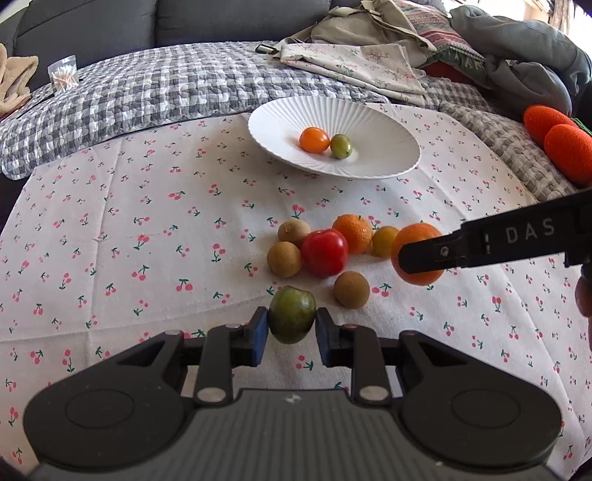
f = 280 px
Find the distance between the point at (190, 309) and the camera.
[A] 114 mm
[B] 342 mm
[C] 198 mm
C
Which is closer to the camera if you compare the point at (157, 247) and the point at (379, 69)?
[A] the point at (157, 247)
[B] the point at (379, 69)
A
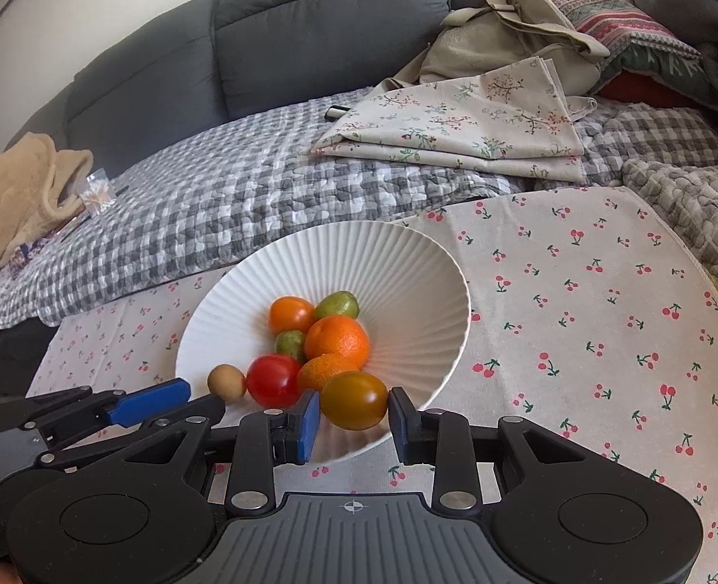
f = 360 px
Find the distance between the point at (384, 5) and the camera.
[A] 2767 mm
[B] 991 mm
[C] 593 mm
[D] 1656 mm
C
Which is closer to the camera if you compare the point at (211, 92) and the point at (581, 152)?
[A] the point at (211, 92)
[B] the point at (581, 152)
B
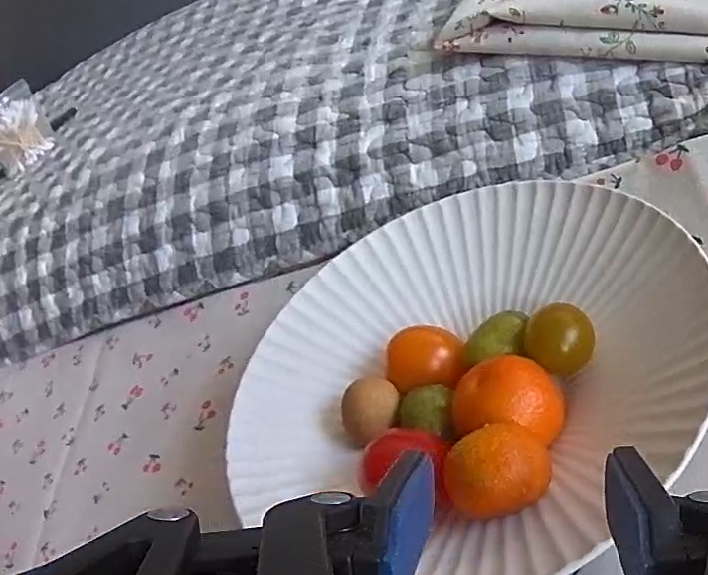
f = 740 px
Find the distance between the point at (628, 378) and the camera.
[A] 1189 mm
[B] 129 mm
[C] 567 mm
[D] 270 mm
D
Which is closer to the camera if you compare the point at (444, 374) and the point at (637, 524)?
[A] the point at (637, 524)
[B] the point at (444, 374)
A
